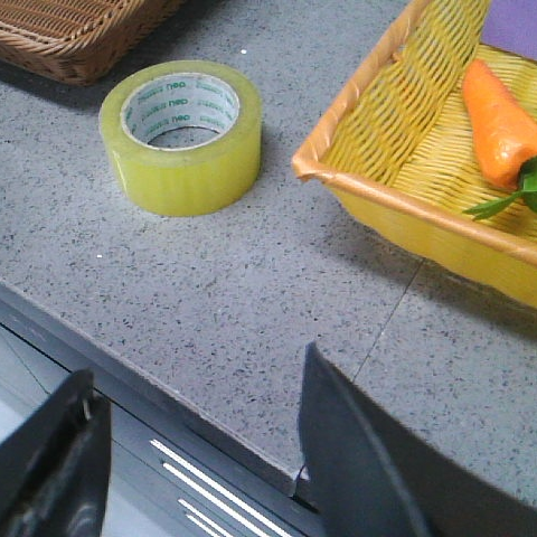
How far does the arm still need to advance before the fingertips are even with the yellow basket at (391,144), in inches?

10.4 in

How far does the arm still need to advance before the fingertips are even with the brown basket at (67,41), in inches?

13.3 in

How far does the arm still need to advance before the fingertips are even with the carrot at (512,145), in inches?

9.0 in

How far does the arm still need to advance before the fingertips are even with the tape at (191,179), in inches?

10.0 in

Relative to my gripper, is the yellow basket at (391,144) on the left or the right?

right

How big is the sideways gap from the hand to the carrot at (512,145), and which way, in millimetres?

184 mm right

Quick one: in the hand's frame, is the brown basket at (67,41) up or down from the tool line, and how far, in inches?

3.0 in up

